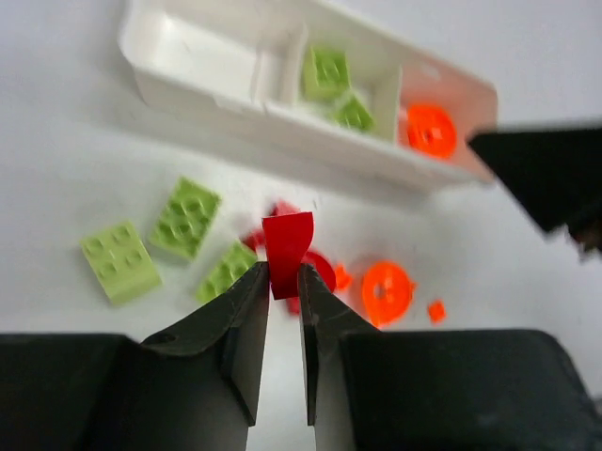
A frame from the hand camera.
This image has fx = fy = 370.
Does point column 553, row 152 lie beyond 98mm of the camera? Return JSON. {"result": true}
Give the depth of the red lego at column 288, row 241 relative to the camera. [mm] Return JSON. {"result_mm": 140}
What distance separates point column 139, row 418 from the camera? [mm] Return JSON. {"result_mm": 41}
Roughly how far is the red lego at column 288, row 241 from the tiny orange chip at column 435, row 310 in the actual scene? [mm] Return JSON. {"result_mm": 239}
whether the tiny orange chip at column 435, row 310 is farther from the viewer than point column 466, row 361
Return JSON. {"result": true}
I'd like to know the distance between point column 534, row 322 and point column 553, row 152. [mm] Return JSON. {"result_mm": 255}
